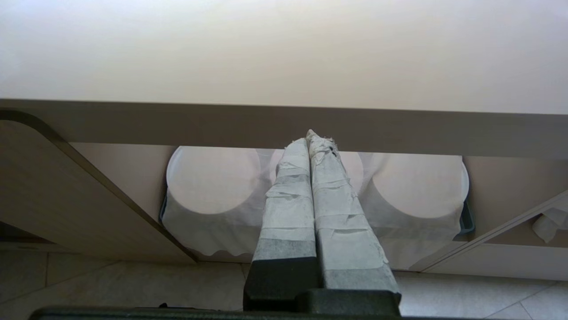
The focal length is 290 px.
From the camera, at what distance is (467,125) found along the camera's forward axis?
32.2 cm

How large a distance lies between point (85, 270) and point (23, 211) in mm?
553

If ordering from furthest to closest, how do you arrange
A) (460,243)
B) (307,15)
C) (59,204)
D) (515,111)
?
(460,243) → (59,204) → (307,15) → (515,111)

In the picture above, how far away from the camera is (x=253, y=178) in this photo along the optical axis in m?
0.734

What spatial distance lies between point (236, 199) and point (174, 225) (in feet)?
0.590

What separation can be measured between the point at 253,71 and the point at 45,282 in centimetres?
126.3

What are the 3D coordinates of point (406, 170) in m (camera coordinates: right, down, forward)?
(0.307, 0.023, 0.728)

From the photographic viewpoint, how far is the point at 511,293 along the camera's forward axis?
987 millimetres

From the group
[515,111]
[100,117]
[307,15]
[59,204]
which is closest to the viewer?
[515,111]

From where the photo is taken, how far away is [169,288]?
1.038 meters

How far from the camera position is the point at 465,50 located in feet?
1.137

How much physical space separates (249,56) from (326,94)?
0.112 metres

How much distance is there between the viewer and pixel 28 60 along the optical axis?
346mm

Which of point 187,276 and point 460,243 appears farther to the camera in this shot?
point 187,276

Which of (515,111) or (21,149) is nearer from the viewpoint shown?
(515,111)

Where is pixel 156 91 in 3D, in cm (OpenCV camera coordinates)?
(-14.6, -7.8, 31.6)

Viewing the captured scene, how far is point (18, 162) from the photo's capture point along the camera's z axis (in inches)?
17.28

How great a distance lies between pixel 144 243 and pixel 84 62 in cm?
62.9

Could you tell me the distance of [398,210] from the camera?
67.7cm

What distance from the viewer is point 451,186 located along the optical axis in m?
0.698

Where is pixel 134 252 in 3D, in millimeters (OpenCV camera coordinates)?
(-508, 302, 937)

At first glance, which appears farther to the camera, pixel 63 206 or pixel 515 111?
pixel 63 206

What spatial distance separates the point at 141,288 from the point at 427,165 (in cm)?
105.7
